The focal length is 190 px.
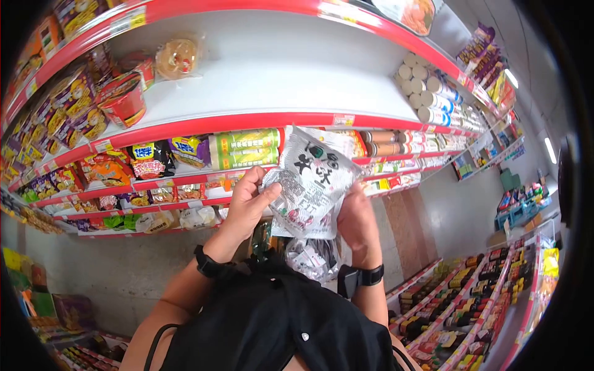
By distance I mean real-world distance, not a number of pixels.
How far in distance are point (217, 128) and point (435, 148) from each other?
4.276 feet

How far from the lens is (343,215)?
335 mm

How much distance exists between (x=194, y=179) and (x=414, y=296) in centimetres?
165.9

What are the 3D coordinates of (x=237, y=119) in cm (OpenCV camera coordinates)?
(-17.9, -23.6, 70.0)

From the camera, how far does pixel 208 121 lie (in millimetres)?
673

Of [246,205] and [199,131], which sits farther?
[199,131]

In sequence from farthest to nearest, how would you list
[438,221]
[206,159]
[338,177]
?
[438,221] > [206,159] > [338,177]

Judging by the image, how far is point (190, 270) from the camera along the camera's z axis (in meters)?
0.276

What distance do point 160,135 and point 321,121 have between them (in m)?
0.659

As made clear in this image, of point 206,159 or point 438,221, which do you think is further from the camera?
point 438,221

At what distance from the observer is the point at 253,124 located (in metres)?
0.718

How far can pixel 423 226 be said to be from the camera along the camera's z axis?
4.991 feet

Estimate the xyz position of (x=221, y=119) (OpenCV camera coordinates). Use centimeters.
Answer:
(-24.0, -23.9, 68.6)

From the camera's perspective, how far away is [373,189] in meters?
1.512

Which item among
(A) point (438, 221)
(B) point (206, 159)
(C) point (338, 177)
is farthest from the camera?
(A) point (438, 221)

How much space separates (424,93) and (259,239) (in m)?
1.076

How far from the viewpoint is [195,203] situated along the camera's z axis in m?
1.115

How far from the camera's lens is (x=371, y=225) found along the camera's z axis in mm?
275

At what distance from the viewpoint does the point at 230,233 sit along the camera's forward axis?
0.280 metres

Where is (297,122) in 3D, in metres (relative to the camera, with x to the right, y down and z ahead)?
(0.058, -0.234, 0.734)

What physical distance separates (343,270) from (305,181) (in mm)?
173

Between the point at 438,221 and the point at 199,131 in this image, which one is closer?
the point at 199,131

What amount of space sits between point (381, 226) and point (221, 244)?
1.622m
